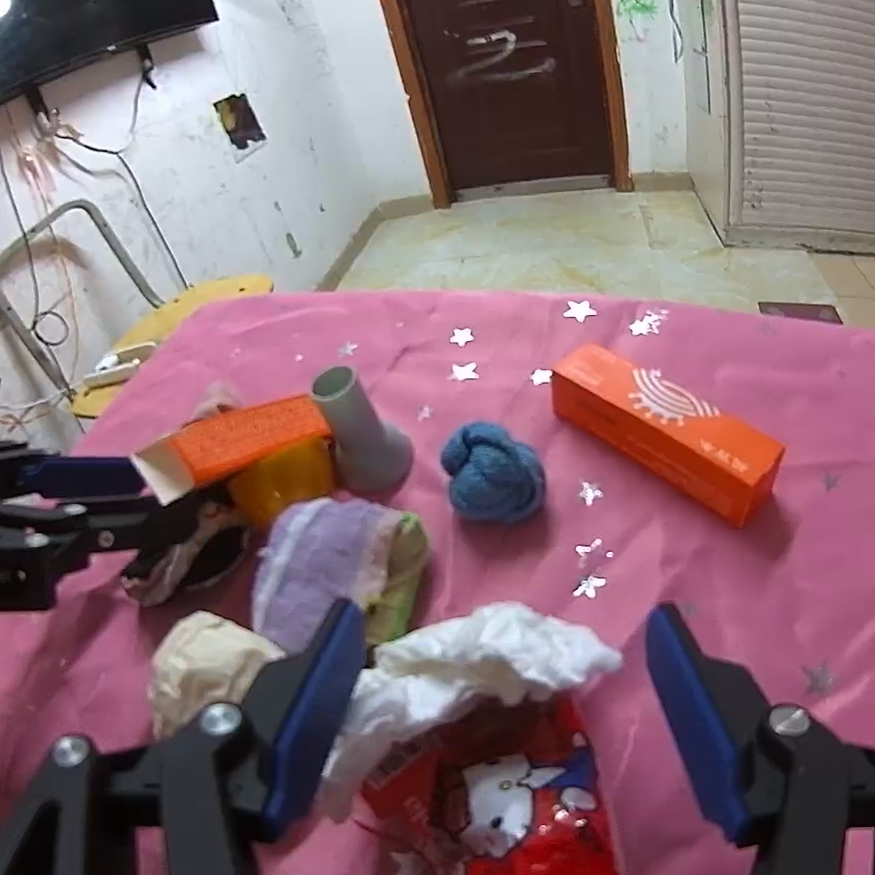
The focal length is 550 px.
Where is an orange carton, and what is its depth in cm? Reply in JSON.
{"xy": [719, 461], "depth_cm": 16.8}
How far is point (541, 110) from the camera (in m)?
1.971
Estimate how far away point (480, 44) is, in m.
1.750
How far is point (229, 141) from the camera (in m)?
1.272
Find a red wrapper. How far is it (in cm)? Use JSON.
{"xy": [497, 794], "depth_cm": 11.1}
